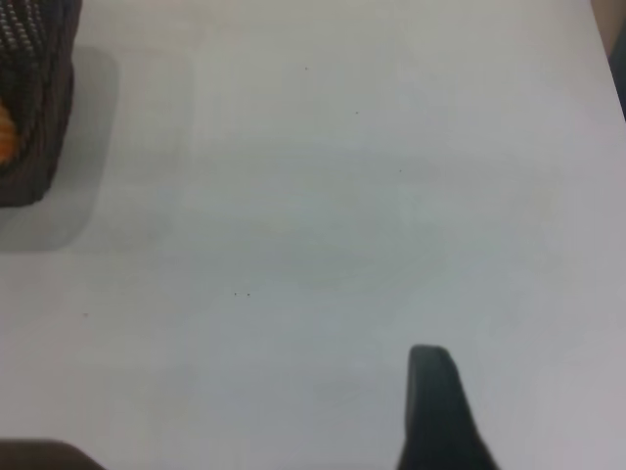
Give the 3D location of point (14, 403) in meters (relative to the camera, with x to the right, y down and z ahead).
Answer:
(-0.199, 0.111, 0.407)

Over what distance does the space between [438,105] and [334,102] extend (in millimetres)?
94

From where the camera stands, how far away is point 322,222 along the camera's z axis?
0.479 metres

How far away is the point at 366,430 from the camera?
16.16 inches

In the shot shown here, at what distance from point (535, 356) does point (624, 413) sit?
70mm

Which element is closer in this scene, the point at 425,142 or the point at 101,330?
the point at 101,330

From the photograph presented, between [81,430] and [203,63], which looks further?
[203,63]

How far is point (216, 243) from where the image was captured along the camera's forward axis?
1.531ft

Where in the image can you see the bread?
[5, 131]

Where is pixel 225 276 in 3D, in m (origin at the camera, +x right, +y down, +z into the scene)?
(-0.063, 0.028, 0.455)

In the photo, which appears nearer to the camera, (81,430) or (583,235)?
(81,430)

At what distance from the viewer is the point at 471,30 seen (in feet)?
1.898

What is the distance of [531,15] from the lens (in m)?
0.592

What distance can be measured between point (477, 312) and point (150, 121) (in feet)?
1.028

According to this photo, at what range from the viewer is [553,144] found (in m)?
0.525

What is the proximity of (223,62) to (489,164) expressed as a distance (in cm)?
25.5

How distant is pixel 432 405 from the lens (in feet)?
0.323

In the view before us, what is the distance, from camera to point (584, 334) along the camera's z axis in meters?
0.449
